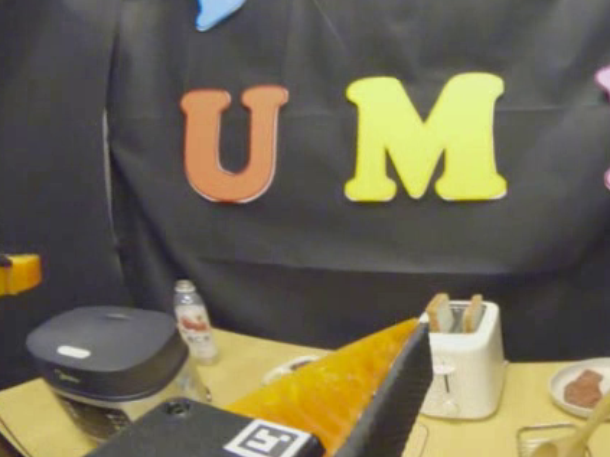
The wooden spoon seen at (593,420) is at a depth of 392 mm.
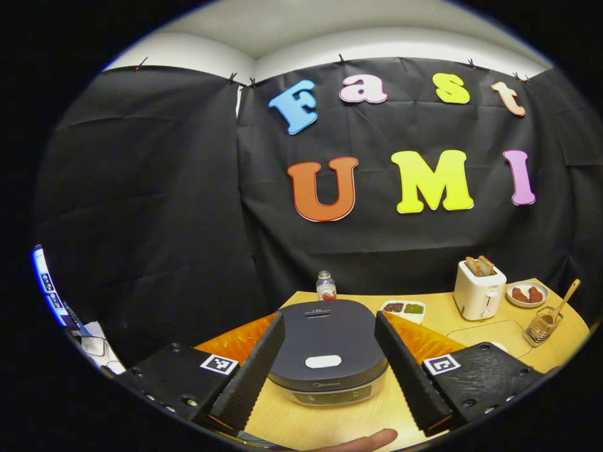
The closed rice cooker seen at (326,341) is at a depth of 257 mm.
